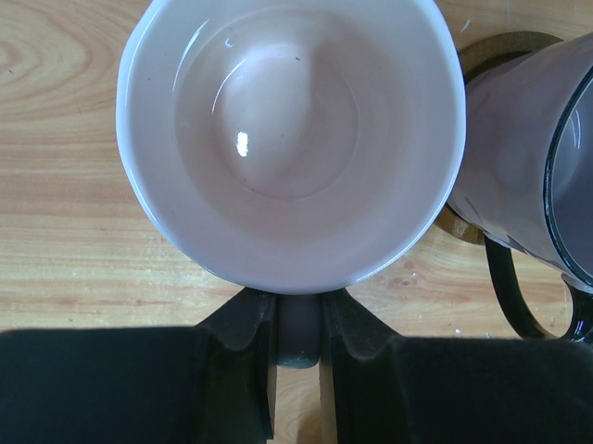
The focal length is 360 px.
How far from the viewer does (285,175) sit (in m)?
0.139

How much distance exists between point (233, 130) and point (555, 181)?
168mm

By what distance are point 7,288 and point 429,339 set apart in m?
0.230

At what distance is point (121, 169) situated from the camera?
180 millimetres

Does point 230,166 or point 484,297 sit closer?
point 230,166

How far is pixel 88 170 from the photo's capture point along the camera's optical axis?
0.178 metres

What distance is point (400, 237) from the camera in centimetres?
10.1

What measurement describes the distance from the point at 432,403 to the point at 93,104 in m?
0.193

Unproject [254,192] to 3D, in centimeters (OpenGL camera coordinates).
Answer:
(-1.8, 1.2, -13.7)

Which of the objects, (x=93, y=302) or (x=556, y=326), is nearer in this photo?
(x=93, y=302)

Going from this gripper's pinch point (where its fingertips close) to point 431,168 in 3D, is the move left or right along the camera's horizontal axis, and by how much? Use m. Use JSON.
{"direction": "right", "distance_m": 0.037}

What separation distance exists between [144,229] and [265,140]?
0.300ft

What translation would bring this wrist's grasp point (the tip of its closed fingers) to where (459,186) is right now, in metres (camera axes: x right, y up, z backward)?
(0.071, 0.036, -0.012)

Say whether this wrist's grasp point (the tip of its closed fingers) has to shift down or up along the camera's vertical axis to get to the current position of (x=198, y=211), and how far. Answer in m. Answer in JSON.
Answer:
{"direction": "up", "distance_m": 0.023}

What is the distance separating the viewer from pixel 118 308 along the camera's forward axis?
199 mm

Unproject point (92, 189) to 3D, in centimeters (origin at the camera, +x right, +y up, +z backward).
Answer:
(-10.6, 1.8, -18.1)

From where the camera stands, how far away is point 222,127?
0.134 m

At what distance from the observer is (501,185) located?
12.5 cm

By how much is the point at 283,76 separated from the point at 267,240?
6.3cm

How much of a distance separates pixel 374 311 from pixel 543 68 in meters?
0.147

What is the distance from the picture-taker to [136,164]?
89mm

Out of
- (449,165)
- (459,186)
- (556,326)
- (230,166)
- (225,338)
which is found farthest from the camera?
(556,326)

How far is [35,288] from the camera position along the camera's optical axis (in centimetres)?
19.1

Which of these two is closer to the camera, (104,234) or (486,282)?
(104,234)

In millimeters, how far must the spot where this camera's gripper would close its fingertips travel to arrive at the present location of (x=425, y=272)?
97

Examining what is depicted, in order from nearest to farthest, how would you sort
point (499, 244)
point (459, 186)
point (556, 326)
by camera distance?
point (459, 186) → point (499, 244) → point (556, 326)

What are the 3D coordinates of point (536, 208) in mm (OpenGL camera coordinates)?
(71, 5, -109)
